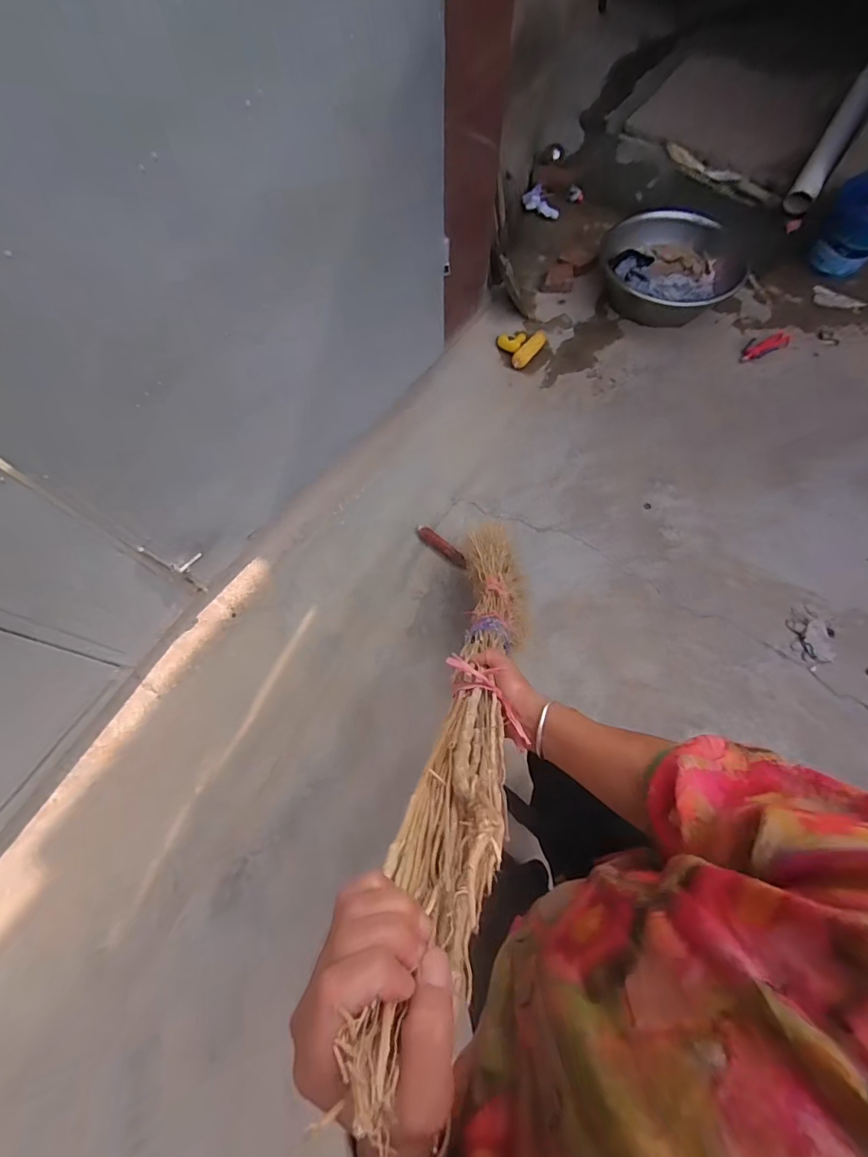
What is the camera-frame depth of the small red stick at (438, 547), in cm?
149.2
